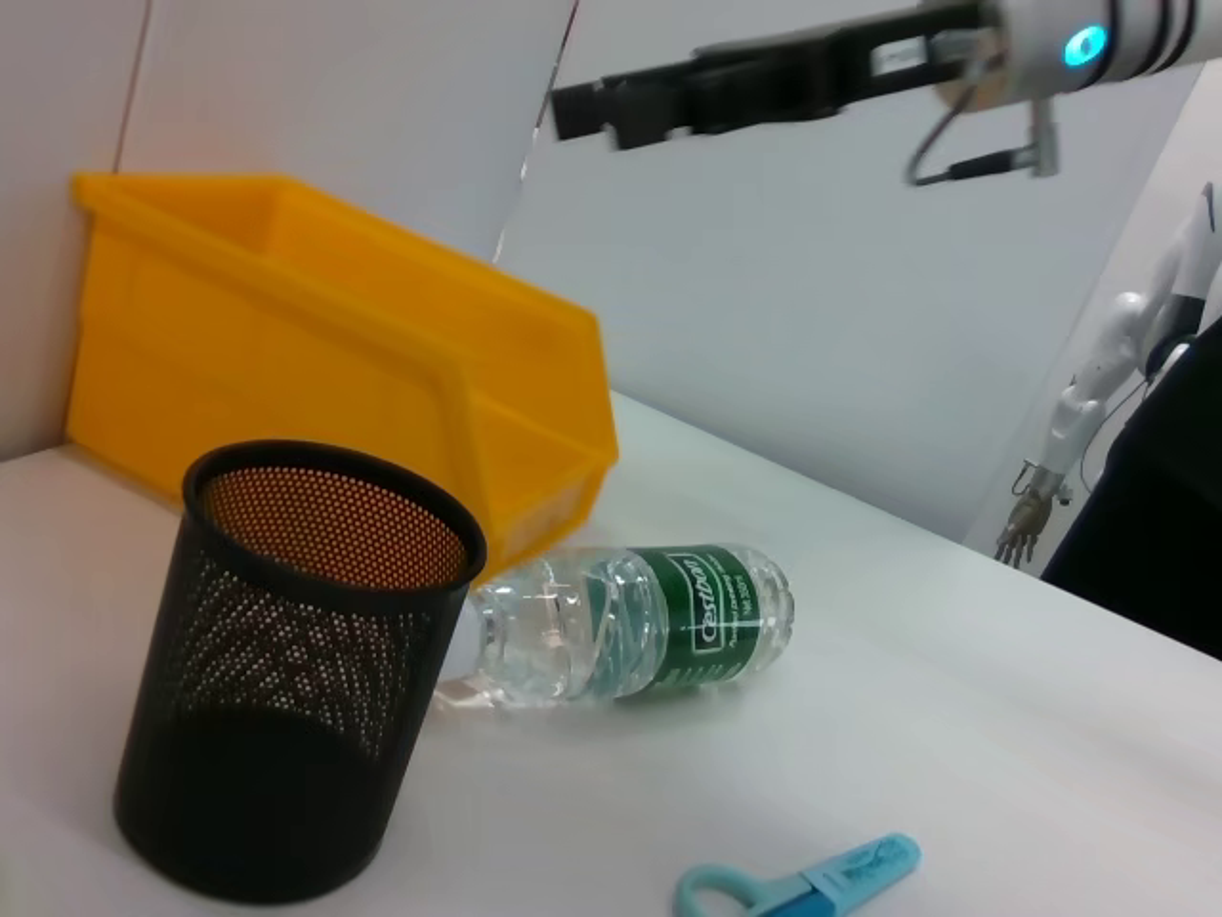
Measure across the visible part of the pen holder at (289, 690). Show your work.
Actual size ≈ 7.6 cm
Edge pixels: (151, 644), (428, 706)
Size in pixels = √((428 − 151)² + (706 − 644)²) = 284 px
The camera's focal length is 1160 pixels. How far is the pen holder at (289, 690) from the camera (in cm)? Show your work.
Depth = focal length × actual size / size in pixels = 1160 × 7.6 / 284 = 31.0 cm
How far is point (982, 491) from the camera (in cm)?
82.3
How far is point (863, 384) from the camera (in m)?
0.83
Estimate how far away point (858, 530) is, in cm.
76.2
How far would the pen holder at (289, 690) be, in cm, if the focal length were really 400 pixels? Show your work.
Depth = focal length × actual size / size in pixels = 400 × 7.6 / 284 = 10.7 cm
